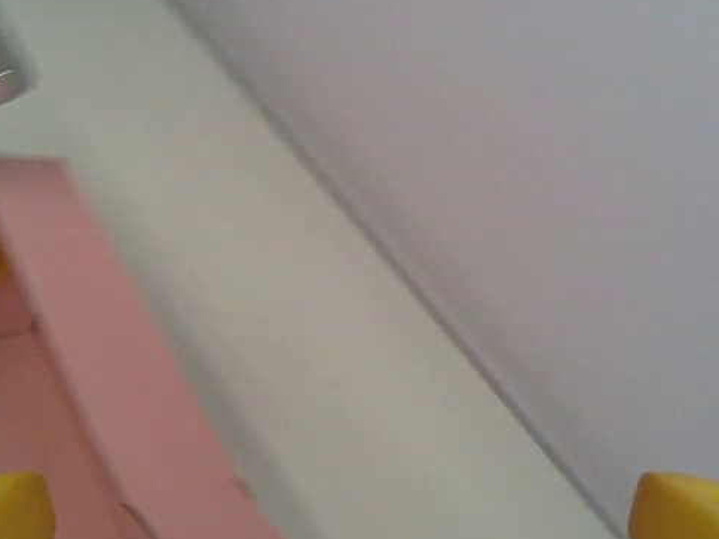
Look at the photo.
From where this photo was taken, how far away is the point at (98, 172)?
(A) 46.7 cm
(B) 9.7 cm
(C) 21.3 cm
A

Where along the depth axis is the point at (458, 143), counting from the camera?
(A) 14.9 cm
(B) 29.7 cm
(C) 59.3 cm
C

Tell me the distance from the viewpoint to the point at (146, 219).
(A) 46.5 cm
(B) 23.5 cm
A

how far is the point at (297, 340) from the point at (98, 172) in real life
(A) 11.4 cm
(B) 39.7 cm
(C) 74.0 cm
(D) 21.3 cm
D

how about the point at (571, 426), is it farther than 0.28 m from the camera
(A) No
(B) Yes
B

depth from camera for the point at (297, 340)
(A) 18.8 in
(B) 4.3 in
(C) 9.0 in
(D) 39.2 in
A

